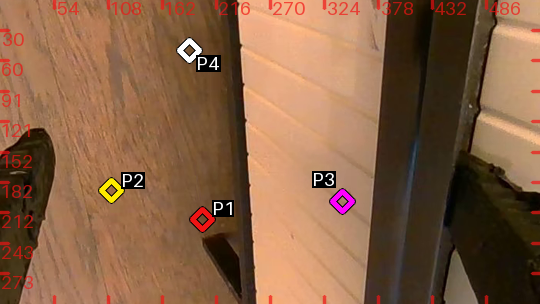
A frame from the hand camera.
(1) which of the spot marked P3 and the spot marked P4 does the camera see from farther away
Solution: The spot marked P4, I'd say.
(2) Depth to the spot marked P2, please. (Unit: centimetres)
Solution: Around 39.2 cm.
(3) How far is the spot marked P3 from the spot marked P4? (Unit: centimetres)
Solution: Estimated: 22.2 cm.
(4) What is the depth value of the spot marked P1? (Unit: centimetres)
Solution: The camera is 44.6 cm from the spot marked P1.
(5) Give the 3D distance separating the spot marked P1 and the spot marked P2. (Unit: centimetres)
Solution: They're about 9.2 cm apart.
